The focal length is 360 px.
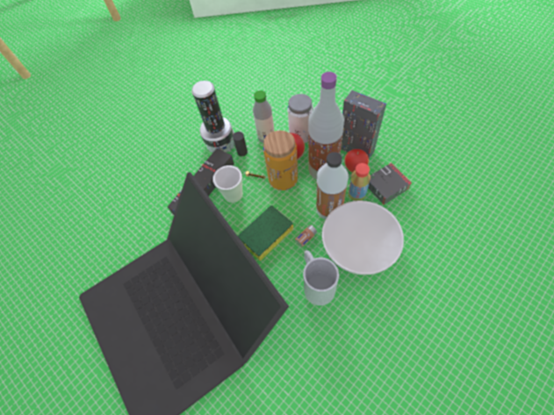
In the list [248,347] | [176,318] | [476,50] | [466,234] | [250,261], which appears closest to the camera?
[250,261]

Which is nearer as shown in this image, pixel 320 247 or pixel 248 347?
pixel 248 347

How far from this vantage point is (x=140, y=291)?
0.80m

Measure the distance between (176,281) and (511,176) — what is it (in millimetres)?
844

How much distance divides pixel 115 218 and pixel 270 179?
0.41 metres

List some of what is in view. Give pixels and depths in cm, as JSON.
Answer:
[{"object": "bowl", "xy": [363, 238], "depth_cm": 83.5}, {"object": "jar", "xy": [299, 115], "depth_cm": 89.2}, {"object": "sponge", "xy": [266, 232], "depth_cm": 83.1}, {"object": "cup", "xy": [227, 181], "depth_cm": 91.1}]

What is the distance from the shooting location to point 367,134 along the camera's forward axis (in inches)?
33.90

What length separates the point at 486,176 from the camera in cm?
89.3

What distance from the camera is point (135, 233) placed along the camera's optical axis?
891 mm

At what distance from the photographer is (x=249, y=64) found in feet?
3.81

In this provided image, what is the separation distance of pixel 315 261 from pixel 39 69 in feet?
3.85

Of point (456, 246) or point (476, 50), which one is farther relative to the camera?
point (476, 50)

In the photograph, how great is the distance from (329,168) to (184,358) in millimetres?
481

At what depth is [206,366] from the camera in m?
0.72

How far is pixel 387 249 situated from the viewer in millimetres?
804

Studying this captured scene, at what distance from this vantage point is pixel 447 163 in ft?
3.02

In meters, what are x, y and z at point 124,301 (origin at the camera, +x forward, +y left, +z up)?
(0.797, 0.338, -0.207)

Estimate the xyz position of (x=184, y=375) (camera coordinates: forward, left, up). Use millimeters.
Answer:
(713, 182, -331)
